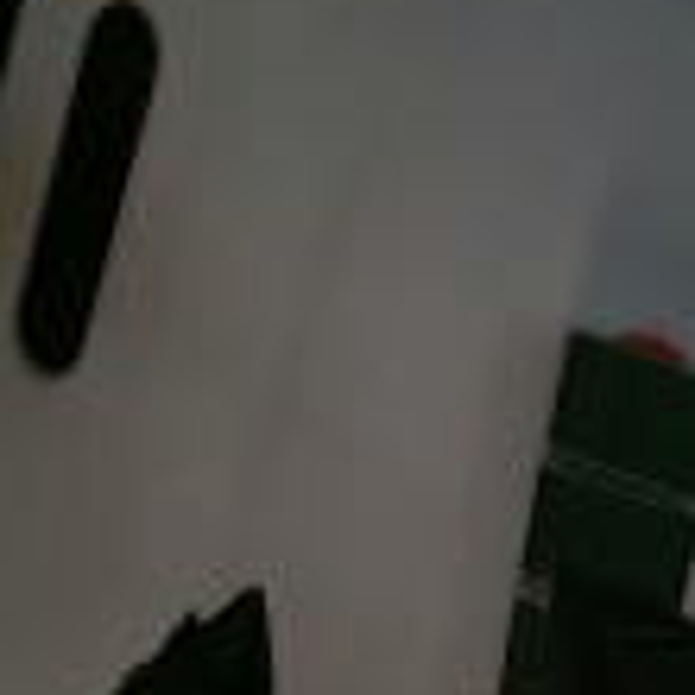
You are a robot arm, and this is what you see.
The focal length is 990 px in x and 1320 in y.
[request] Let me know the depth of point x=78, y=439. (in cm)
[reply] approximately 31.7 cm
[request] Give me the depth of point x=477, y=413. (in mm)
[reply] approximately 292 mm
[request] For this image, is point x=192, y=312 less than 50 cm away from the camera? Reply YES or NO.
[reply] YES
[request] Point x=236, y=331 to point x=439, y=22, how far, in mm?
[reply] approximately 90 mm
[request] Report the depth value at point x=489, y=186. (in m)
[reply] approximately 0.290 m
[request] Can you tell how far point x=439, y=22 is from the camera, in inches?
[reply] approximately 11.5 in
